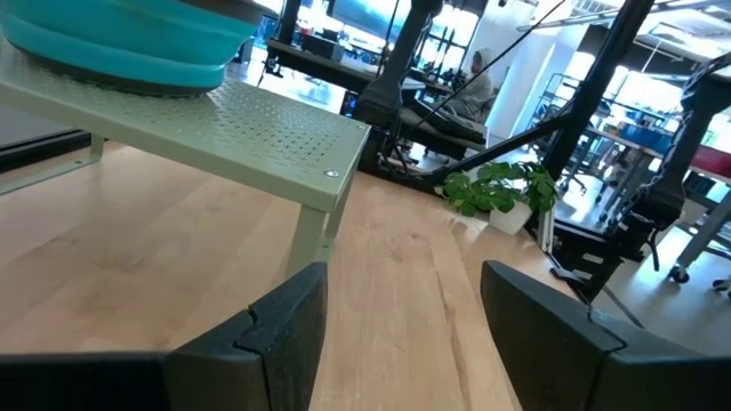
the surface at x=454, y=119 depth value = 1.143 metres.
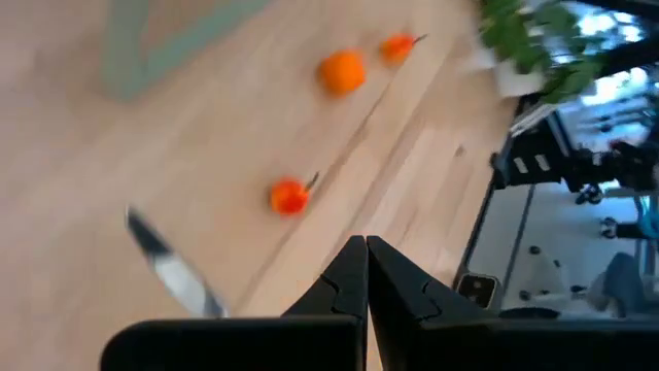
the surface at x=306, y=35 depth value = 0.304 metres.
